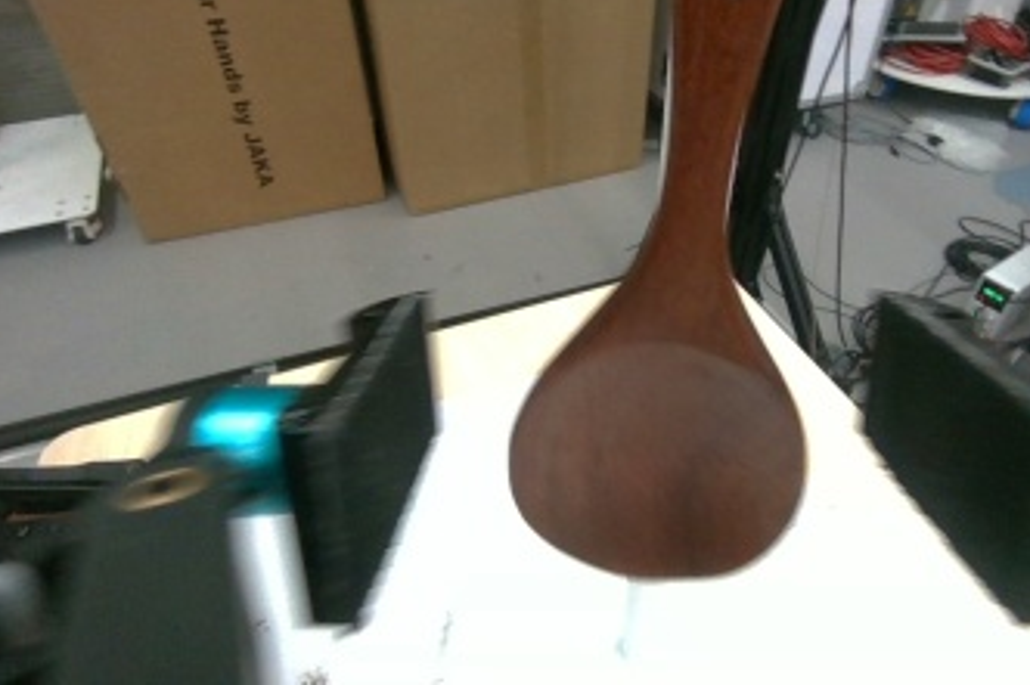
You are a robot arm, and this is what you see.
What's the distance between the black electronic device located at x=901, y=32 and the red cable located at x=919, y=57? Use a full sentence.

The distance from the black electronic device located at x=901, y=32 to the red cable located at x=919, y=57 is 11.3 centimetres.

